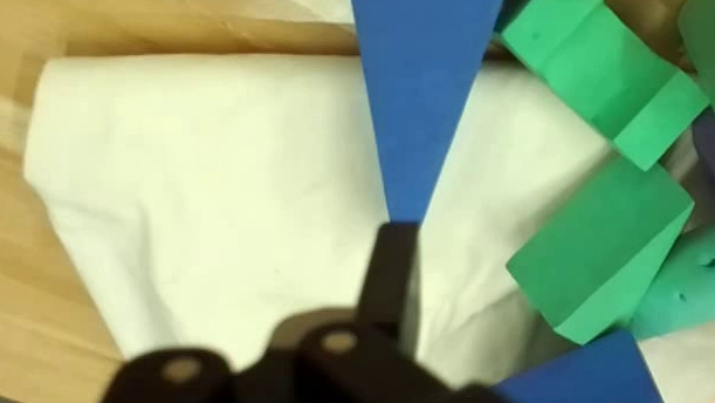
What's the spatial distance between the white cloth located at (218,185) and the point at (544,175) (m)? Roughly is fine.
Around 0.13 m.
What's the spatial distance between the point at (620,128) and the point at (558,274) (m)? Roughly is fine.
Around 0.07 m.
What's the spatial distance between the point at (672,171) and the point at (280,45) (m)? Roughly is fine.
Around 0.17 m.
What's the spatial distance between the point at (224,68) and the point at (400,393) (m)? Roughly is fine.
Around 0.26 m.
Where along the depth axis is the point at (224,68), counting from the camera (m)? Roughly is fine.
Around 0.34 m.
The white cloth located at (218,185) — depth (m)? Roughly is fine.
Roughly 0.36 m.
Okay, the point at (400,393) versus the point at (558,274): which one's closer to the camera?
Pretty sure it's the point at (400,393).
